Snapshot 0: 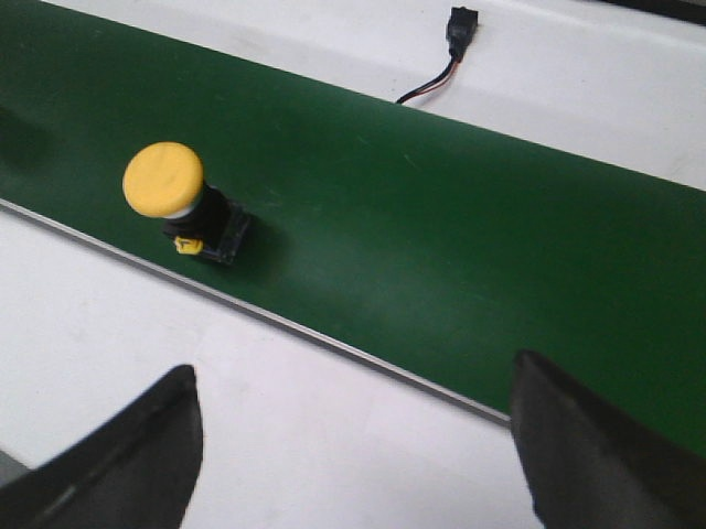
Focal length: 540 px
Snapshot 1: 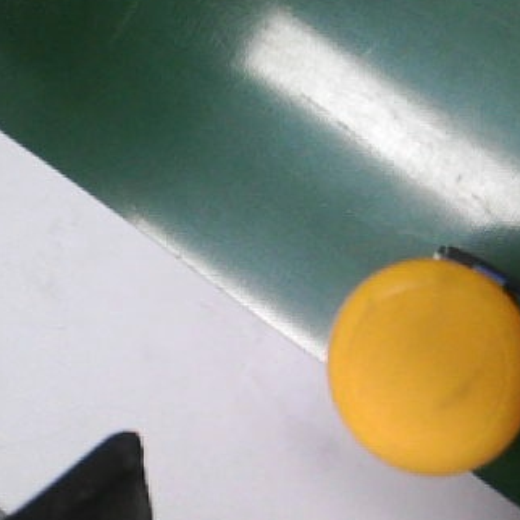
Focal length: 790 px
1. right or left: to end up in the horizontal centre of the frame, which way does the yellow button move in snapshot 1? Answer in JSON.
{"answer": "left"}
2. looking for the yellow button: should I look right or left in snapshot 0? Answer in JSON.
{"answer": "left"}
